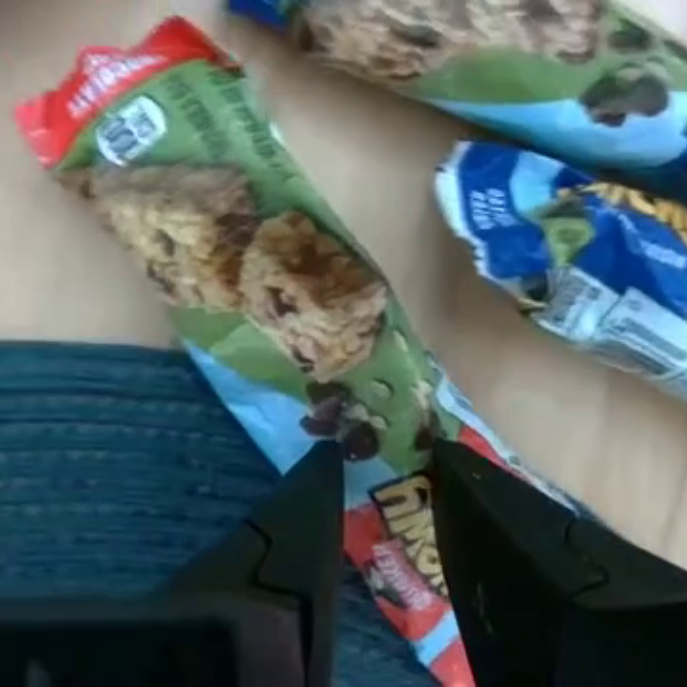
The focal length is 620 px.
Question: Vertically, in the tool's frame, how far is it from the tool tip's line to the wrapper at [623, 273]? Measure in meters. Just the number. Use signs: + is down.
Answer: -0.030

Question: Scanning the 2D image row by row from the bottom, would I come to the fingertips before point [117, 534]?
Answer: no

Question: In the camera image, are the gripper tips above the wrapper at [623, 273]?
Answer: no

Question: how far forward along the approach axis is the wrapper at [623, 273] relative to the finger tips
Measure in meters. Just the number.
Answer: 0.014

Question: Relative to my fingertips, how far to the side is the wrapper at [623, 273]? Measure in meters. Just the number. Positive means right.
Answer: +0.044

